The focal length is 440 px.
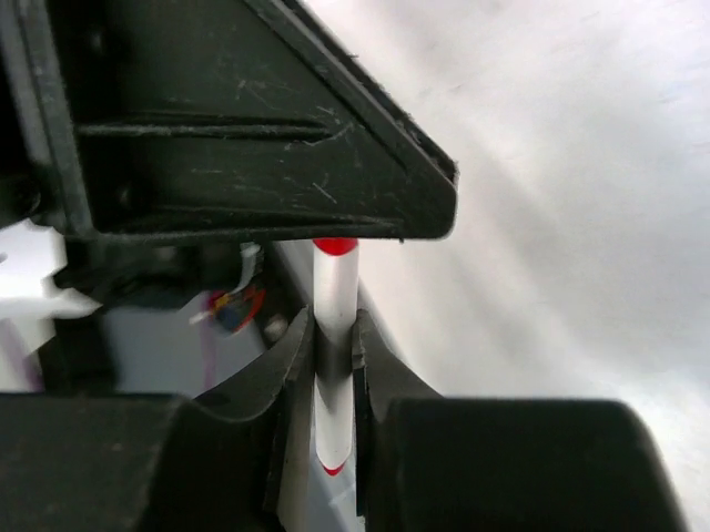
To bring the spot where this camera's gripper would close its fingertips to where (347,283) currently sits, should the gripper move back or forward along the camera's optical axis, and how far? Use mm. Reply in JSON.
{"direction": "back", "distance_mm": 22}

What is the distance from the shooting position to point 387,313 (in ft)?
0.94

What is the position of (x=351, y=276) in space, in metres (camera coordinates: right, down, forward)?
(-0.001, 0.001, 0.127)

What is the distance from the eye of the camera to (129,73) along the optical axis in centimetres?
8.7

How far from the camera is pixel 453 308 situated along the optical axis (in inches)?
9.99

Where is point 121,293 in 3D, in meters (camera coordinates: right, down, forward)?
(-0.157, 0.014, 0.289)

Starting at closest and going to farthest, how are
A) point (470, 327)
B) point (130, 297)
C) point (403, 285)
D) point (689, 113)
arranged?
point (689, 113), point (470, 327), point (403, 285), point (130, 297)

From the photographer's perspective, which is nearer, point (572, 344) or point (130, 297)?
point (572, 344)

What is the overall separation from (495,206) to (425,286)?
64mm

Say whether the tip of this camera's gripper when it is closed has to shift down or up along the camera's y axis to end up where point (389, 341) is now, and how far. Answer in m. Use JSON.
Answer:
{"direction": "down", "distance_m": 0.029}

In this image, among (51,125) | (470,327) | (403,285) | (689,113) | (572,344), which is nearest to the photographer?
(51,125)

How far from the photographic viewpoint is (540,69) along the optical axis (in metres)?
0.21

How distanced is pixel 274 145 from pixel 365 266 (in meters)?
0.21

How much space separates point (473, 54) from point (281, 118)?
18.8cm

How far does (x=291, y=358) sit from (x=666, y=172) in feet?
0.59

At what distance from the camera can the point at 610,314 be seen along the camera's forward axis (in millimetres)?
199

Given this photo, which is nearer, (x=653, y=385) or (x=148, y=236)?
(x=148, y=236)

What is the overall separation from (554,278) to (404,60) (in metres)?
0.16

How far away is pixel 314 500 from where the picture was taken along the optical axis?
34.8 centimetres

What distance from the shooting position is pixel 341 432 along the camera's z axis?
0.501ft

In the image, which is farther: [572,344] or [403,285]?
[403,285]

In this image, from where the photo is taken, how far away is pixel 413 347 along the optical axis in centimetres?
27.5

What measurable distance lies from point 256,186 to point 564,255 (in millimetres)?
169

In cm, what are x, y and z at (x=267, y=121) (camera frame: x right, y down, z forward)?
(-1.8, -3.2, 9.0)

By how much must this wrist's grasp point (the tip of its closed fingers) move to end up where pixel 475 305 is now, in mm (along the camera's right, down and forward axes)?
(74, 2, 95)

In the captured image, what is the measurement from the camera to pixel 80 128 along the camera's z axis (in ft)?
0.27

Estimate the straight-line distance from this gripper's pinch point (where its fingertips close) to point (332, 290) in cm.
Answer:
2.5
